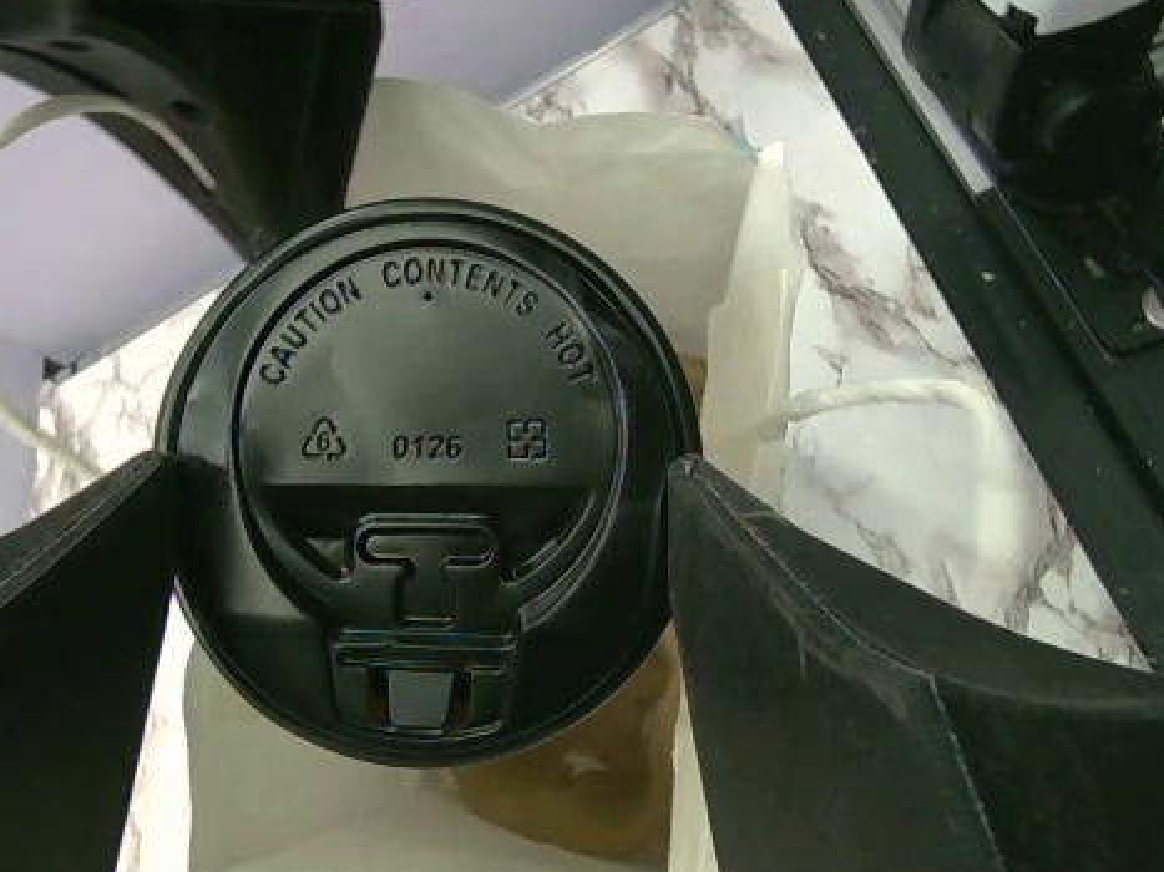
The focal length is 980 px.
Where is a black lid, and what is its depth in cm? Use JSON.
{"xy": [427, 417], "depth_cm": 14.7}
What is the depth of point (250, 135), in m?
0.224
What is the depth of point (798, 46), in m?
0.598
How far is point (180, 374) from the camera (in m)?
0.151
